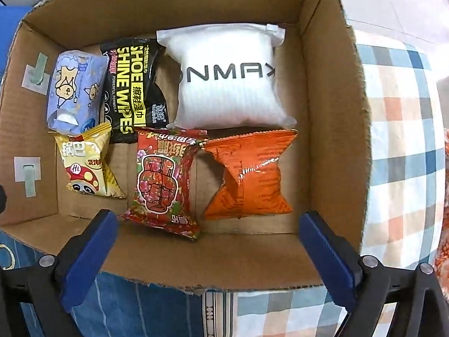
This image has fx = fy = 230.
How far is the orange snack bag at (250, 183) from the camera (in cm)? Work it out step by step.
Physical span ≈ 7.7 cm
Endpoints: (246, 133), (253, 215)
Apparent span = √((253 - 246)² + (215 - 133)²) = 82 px
Depth = focal length × physical span / apparent span = 230 × 7.7 / 82 = 21.6 cm
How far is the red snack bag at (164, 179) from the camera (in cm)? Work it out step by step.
Physical span ≈ 10.0 cm
Endpoints: (161, 228), (168, 133)
Apparent span = √((168 - 161)² + (228 - 133)²) = 95 px
Depth = focal length × physical span / apparent span = 230 × 10.0 / 95 = 24.2 cm
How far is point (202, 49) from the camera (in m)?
0.196
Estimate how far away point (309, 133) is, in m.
0.240
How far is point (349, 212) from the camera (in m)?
0.145
